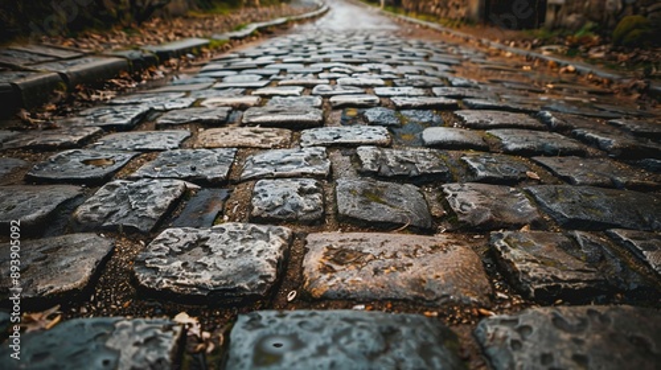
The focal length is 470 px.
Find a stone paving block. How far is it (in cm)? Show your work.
Pixel: (394, 268)
Edges: (303, 262), (485, 275)
Apparent span = sqrt((485 - 303)^2 + (275 - 262)^2) = 182 px
Actual span ≈ 20.0 cm
Depth = focal length * actual span / apparent span = 470 * 20.0 / 182 = 51.6 cm
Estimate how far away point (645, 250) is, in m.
0.54
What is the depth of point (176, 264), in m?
0.51
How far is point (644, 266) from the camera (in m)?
0.52
